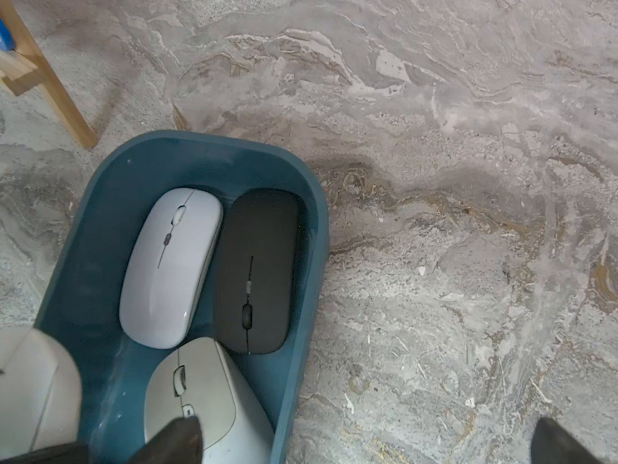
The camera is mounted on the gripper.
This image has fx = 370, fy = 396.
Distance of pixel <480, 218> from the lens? Approximately 26.0 cm
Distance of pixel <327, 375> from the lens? Approximately 26.7 cm
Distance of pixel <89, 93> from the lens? Approximately 38.4 cm
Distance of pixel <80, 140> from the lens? Approximately 35.6 cm
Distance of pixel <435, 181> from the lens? Approximately 27.6 cm
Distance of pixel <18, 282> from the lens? Approximately 35.2 cm
